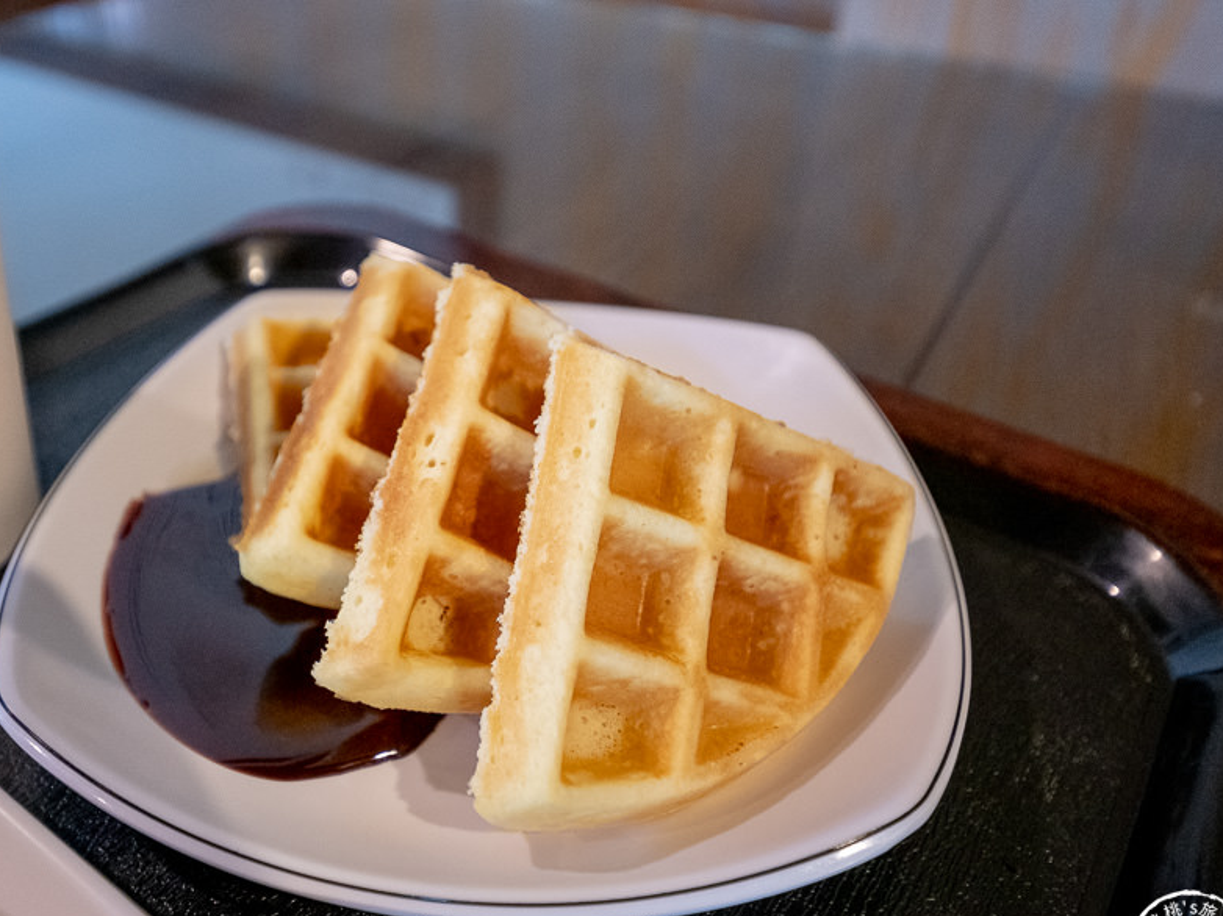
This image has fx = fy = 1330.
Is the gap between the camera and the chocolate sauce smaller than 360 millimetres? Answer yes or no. Yes
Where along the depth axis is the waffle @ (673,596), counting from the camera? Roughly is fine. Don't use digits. Two hundred sixty-two millimetres
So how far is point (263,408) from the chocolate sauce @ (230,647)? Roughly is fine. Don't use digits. Seventy millimetres
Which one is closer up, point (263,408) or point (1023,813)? Point (1023,813)
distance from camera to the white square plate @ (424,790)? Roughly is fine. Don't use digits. Two hundred fifty-eight millimetres
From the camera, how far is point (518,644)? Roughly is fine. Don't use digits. Two hundred thirty-nine millimetres
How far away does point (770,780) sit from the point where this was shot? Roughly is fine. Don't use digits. Two hundred fifty-four millimetres
